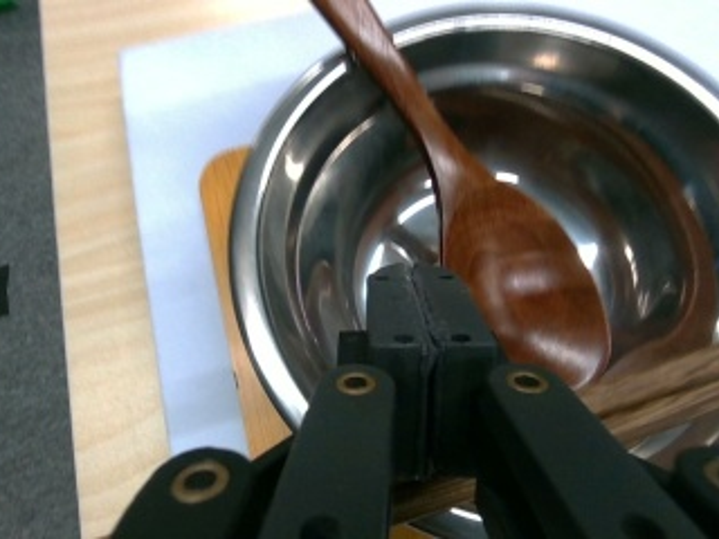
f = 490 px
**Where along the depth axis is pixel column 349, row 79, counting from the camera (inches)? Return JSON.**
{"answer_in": 5.1}

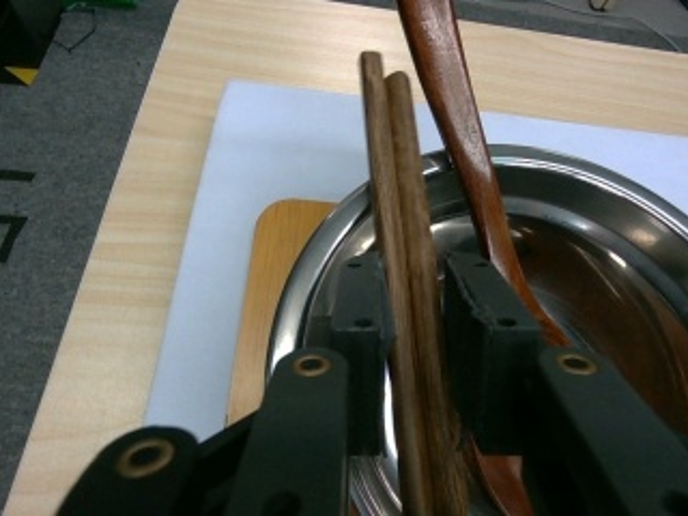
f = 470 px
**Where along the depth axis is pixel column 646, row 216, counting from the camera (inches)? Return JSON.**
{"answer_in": 5.2}

